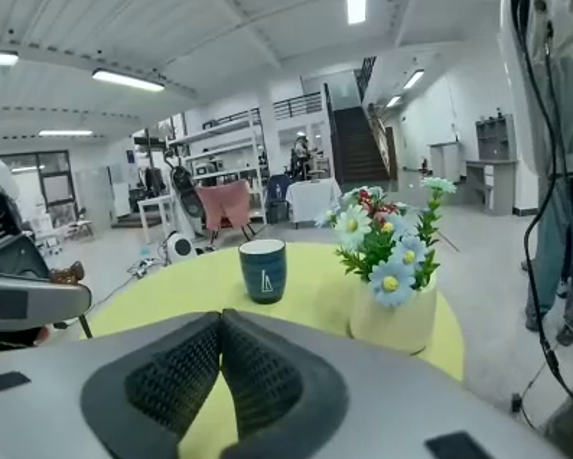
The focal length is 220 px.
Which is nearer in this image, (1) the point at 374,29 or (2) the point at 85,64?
(2) the point at 85,64

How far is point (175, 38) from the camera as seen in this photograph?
2.091 meters

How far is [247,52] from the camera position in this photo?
3049mm

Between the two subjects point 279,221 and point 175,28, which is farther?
point 279,221

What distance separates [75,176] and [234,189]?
16.682 ft

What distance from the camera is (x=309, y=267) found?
527 millimetres

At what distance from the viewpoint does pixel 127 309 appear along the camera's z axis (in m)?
0.353

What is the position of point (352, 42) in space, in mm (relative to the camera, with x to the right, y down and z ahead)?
(1445, -3315, 3305)

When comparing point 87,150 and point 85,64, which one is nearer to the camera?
point 85,64

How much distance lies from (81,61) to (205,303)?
3709mm

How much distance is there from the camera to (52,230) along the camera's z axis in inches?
142.16

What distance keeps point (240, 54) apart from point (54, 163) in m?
5.663

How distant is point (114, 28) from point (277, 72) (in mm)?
3065

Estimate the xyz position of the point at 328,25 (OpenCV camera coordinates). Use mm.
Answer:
(873, -3089, 2677)

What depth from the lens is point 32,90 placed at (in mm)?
1530

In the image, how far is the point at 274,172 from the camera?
4.218m

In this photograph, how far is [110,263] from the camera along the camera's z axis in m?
2.712
